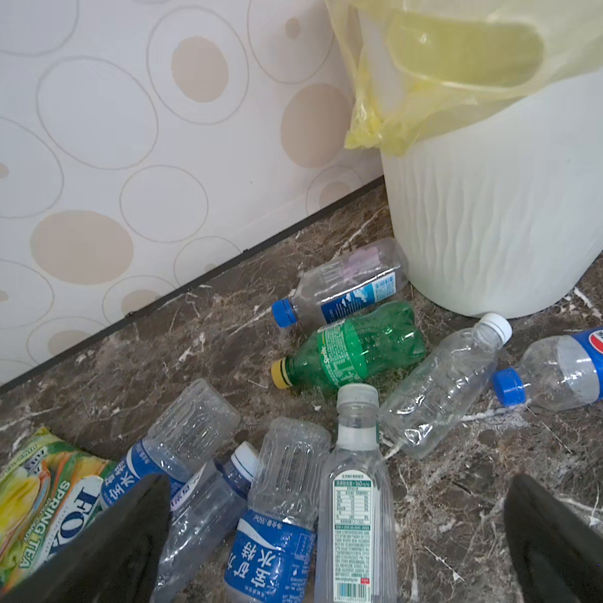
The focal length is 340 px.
Query: If a wipe transition reveals the image starting from the right edge, is the gripper revealed after or before the flat yellow-green snack packet at (26, 511)?
Result: before
Query: Say the bin at (511, 235) is blown leftward. Does it drift toward the edge or the middle of the image?
Result: the middle
Query: To slide the flat yellow-green snack packet at (26, 511) to the horizontal centre of the photo, which way should it move, right or left?
Result: right
